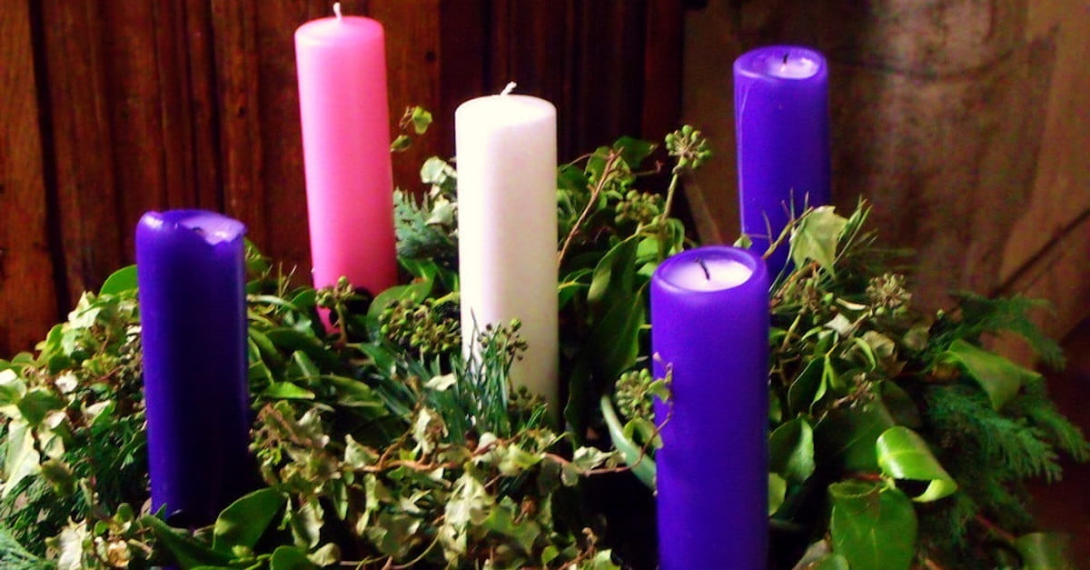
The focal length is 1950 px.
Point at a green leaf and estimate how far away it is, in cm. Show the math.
Pixel: (990, 371)
Endpoints: (947, 349), (1020, 388)
Span in pixels = √((1020 − 947)² + (388 − 349)²) = 83 px
True span ≈ 5.1 cm
Distance from the camera = focal length × true span ÷ span in pixels = 1950 × 5.1 ÷ 83 = 119.8 cm
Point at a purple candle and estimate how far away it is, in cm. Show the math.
Pixel: (193, 360)
Endpoints: (189, 210), (200, 525)
Span in pixels = √((200 − 189)² + (525 − 210)²) = 315 px
True span ≈ 17.1 cm
Distance from the camera = focal length × true span ÷ span in pixels = 1950 × 17.1 ÷ 315 = 105.9 cm
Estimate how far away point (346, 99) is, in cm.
124.4
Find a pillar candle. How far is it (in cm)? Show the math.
Pixel: (712, 407)
Endpoints: (712, 245), (714, 566)
Span in pixels = √((714 − 712)² + (566 − 245)²) = 321 px
True span ≈ 17.1 cm
Distance from the camera = focal length × true span ÷ span in pixels = 1950 × 17.1 ÷ 321 = 103.9 cm
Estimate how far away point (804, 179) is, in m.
1.240
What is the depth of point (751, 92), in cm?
122.4
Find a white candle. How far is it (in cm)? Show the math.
Pixel: (509, 228)
Endpoints: (498, 95), (524, 385)
Span in pixels = √((524 − 498)² + (385 − 95)²) = 291 px
True span ≈ 16.9 cm
Distance from the camera = focal length × true span ÷ span in pixels = 1950 × 16.9 ÷ 291 = 113.2 cm
